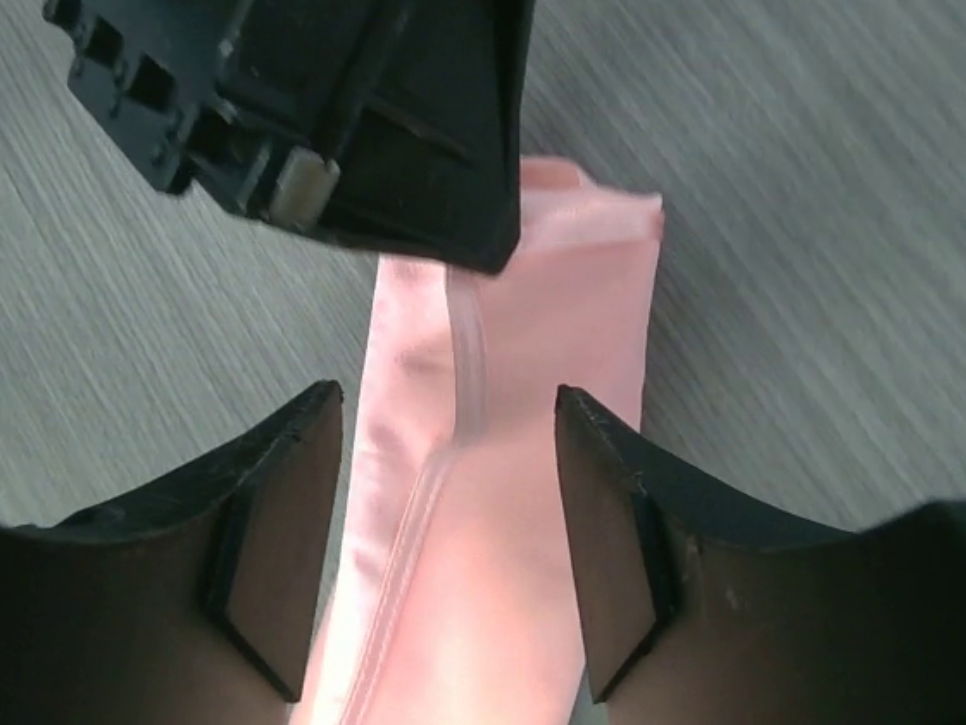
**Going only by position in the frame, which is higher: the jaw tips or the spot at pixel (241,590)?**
the jaw tips

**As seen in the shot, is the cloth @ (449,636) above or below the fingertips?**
below

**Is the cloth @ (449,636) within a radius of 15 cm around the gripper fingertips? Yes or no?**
yes

